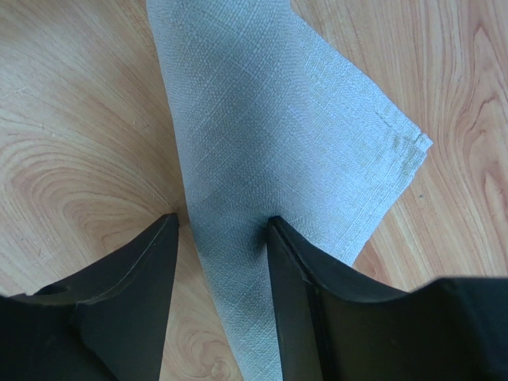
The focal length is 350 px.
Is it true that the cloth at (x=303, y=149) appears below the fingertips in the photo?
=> no
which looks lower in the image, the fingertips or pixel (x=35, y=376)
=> pixel (x=35, y=376)
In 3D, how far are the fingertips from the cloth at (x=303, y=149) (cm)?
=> 4.8 centimeters
